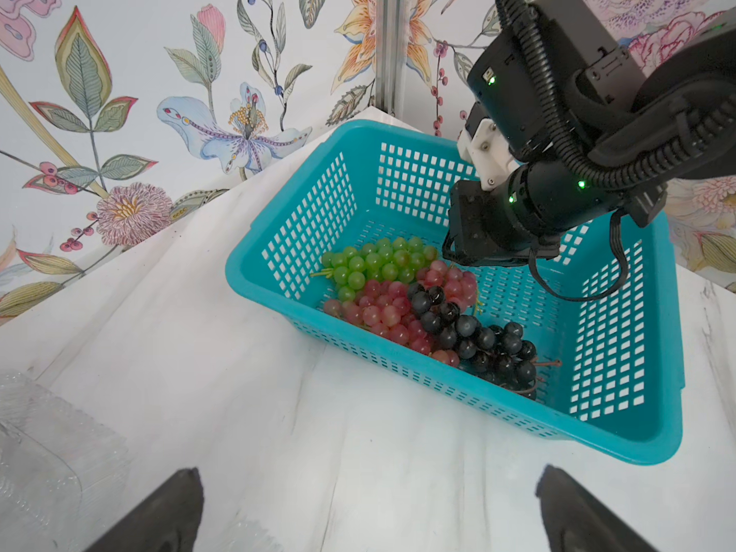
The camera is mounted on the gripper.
[request] For alignment with the red grapes at (385,312), is a left correction of the hand required?
[reply] No
[request] How far does the teal basket at (633,441) lie from the point of view of this shot, in metres?
[reply] Approximately 0.233 m.
[request] what sideways move puts the gripper in line with the teal basket at (633,441), in metres?
[reply] My estimate is 0.174 m right.
[request] Let me know the depth of the red grapes at (385,312). Answer in metres.
[reply] Approximately 0.334 m.
